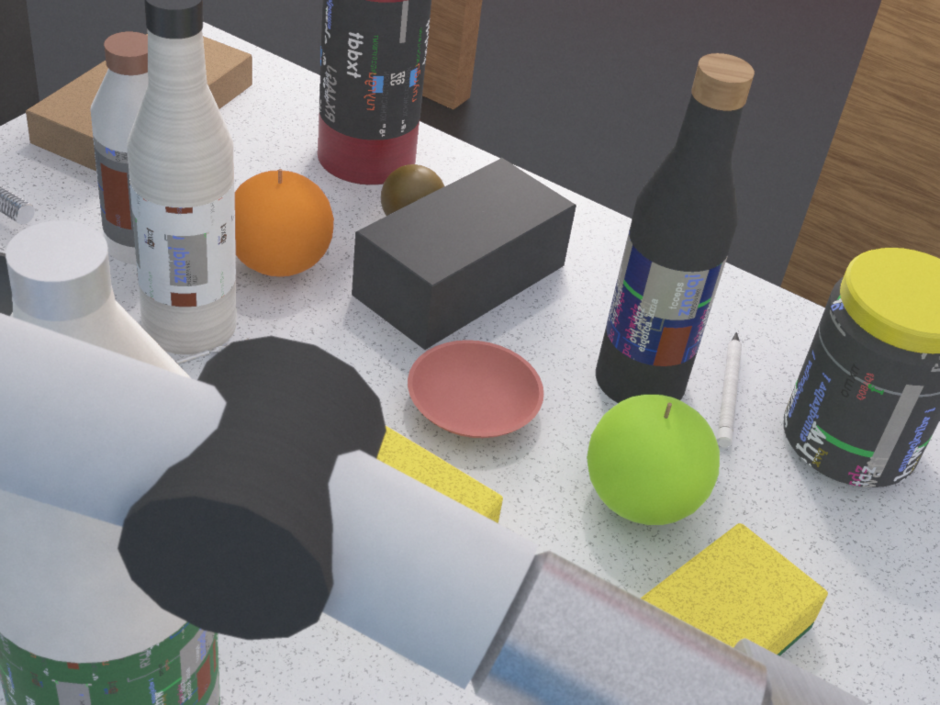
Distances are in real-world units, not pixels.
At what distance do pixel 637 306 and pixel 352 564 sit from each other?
1.603 feet

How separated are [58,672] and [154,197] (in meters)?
0.33

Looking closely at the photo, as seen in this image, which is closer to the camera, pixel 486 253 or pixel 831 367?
pixel 831 367

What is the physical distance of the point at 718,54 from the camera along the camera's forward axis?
0.70 m

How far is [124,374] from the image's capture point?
1.018 feet

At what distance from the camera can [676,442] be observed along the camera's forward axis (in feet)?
2.33

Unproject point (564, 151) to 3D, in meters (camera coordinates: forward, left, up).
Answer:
(2.577, -0.188, 0.402)

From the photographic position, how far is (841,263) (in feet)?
7.06

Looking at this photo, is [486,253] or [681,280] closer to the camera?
[681,280]

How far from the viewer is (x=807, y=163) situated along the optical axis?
2.64m

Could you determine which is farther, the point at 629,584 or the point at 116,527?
the point at 629,584

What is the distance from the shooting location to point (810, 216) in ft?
7.01

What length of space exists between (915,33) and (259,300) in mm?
1355

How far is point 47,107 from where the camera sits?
947 millimetres

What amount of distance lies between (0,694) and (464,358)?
34.1 centimetres

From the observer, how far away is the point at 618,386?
0.82m

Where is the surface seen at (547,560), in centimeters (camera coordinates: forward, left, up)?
(31.7, -1.9, -5.1)
